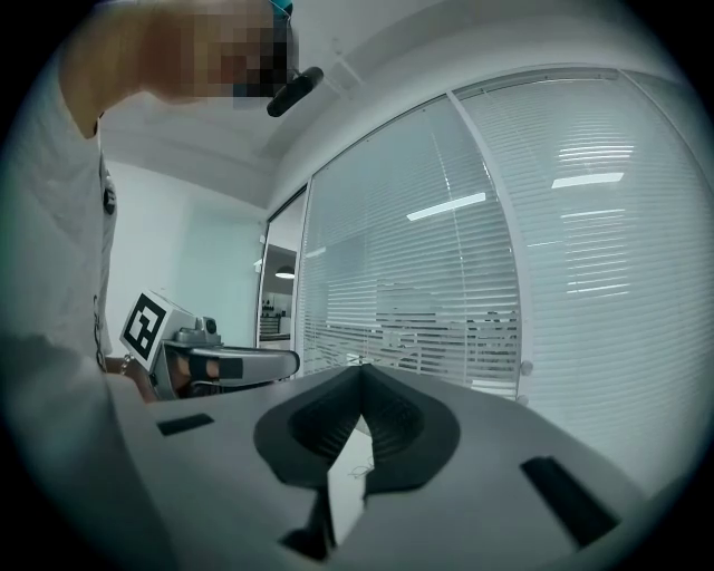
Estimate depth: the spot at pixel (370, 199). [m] roughly 0.701 m
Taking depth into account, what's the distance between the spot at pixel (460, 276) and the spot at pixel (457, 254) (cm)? roughly 6.3 cm
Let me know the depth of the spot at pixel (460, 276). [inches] roughly 17.3 in
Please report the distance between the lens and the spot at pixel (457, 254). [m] roughly 0.449 m
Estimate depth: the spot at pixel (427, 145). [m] roughly 0.546 m
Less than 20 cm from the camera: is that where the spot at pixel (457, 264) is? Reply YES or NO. NO
